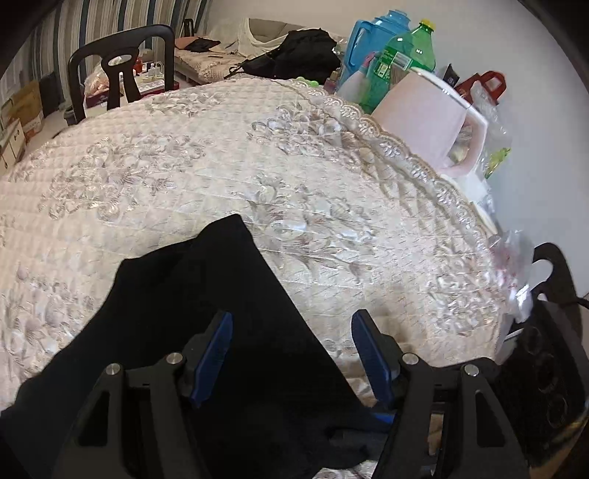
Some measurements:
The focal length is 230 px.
measured distance the worktop at 331,192 to the surface at 155,151: 25.4 centimeters.
